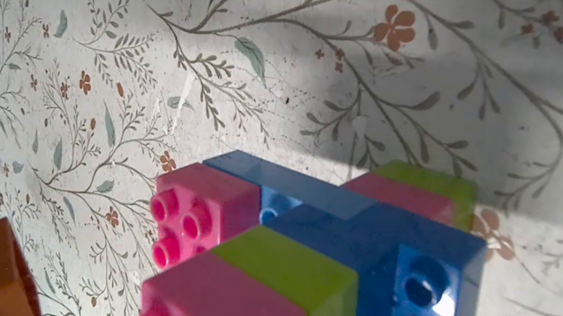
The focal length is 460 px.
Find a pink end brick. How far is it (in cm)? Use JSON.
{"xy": [205, 205], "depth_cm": 14.4}
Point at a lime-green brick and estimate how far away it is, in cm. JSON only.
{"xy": [277, 261], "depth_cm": 10.9}
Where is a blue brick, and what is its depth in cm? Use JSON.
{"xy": [291, 188], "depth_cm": 14.9}
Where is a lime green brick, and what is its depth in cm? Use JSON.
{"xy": [437, 182], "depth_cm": 16.0}
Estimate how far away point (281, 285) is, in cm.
10.1
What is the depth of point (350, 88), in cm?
18.9
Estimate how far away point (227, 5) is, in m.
0.230
